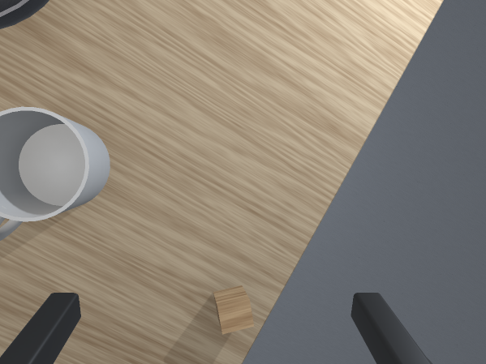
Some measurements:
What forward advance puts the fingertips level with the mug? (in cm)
Looks like 24.1 centimeters.
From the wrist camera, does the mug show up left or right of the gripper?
Left, as far as I can tell.
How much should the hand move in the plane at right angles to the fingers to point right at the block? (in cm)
Roughly 1.1 centimeters to the right and 15.8 centimeters down.
